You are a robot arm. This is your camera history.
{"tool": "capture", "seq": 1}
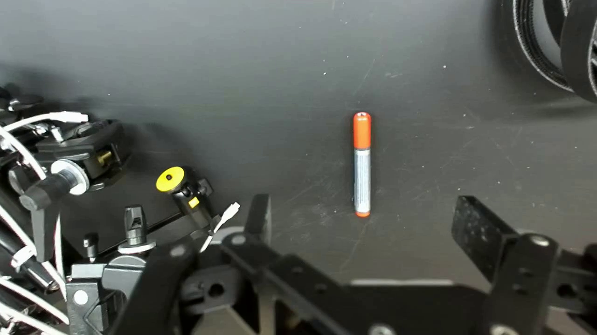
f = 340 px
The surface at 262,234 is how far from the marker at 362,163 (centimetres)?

~27.4 centimetres.

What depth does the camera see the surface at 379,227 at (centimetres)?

~45.0 centimetres.

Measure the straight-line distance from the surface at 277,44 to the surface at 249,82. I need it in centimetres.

~5.0 centimetres.

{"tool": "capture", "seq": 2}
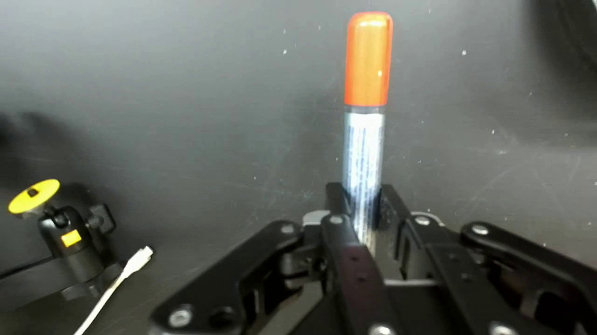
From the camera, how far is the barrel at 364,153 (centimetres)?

~15.7 centimetres.

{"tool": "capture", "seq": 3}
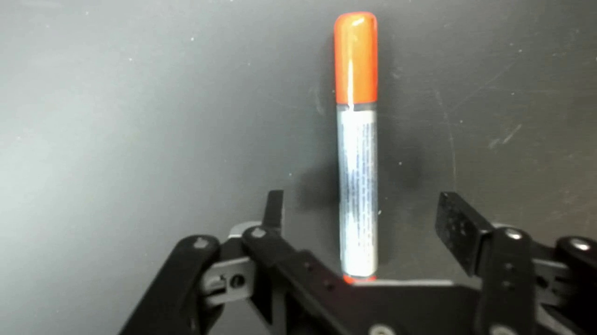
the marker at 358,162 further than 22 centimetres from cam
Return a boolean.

False

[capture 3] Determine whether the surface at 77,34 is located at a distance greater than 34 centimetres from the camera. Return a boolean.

False

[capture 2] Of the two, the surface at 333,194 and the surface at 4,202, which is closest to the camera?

The surface at 333,194.

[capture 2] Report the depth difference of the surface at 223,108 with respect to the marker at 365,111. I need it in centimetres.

~10.4 centimetres.

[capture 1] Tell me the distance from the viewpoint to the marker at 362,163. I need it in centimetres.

~38.7 centimetres.

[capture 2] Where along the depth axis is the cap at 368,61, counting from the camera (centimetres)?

~14.3 centimetres.

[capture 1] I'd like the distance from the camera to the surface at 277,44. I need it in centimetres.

~34.5 centimetres.

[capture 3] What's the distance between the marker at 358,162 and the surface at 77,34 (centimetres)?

~14.2 centimetres.

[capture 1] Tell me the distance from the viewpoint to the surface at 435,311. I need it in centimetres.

~8.6 centimetres.

